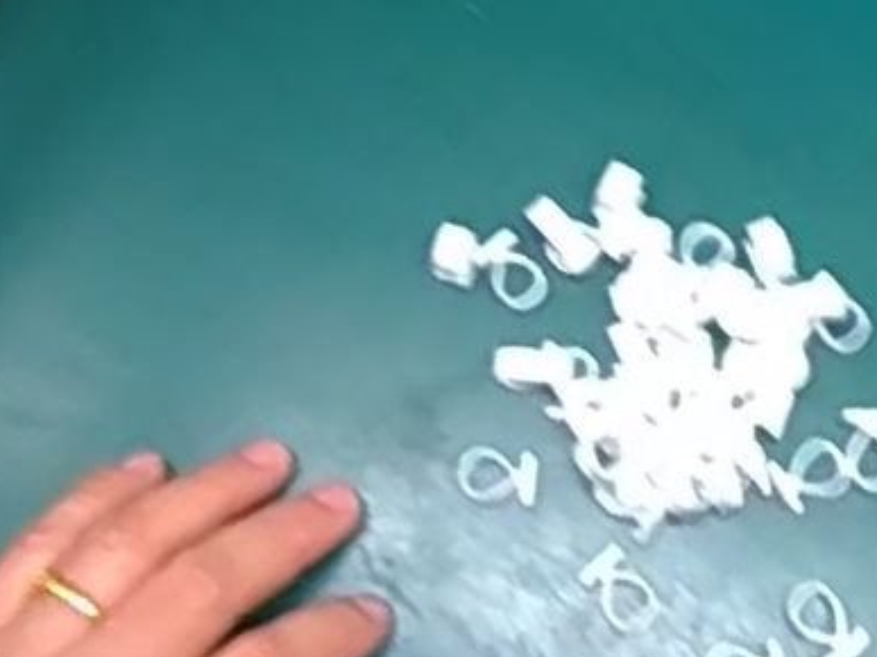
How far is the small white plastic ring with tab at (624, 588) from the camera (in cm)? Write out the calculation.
Edges: (593, 558), (648, 627)
Physical size ≈ 2.1 cm
Size in pixels = sqrt((648 - 593)^2 + (627 - 558)^2) = 88 px
Focal length ≈ 1560 px
Distance from the camera = focal length * physical size / size in pixels = 1560 * 2.1 / 88 = 37.2 cm
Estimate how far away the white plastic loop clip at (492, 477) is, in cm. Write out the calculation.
Edges: (455, 475), (538, 475)
Physical size ≈ 2.0 cm
Size in pixels = 538 - 455 = 83 px
Distance from the camera = focal length * physical size / size in pixels = 1560 * 2.0 / 83 = 37.6 cm
